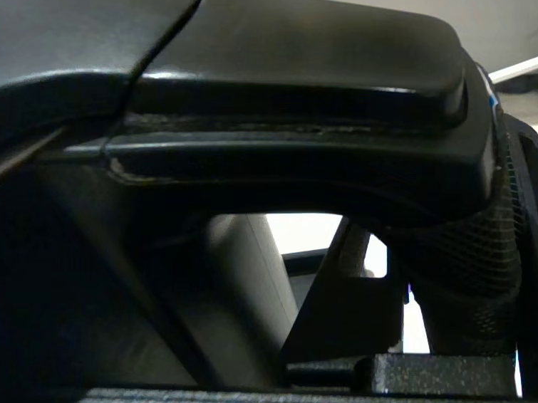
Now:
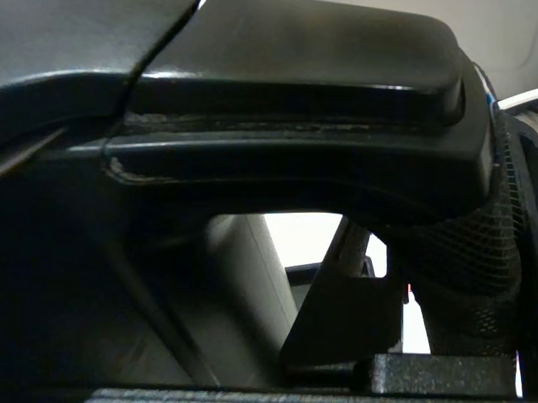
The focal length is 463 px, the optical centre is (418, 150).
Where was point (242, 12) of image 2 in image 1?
on the gripper
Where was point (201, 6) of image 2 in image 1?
on the gripper
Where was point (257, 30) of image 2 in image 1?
on the gripper
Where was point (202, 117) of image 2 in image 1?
on the gripper
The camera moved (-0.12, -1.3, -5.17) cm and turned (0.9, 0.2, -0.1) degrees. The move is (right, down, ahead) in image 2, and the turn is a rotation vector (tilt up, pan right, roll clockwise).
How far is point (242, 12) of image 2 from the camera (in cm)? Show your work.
Same point in image 1: it moves with the camera, so can't triangulate
Depth ≈ 7.0 cm
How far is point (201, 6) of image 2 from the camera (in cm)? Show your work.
Same point in image 1: it moves with the camera, so can't triangulate
Depth ≈ 7.0 cm
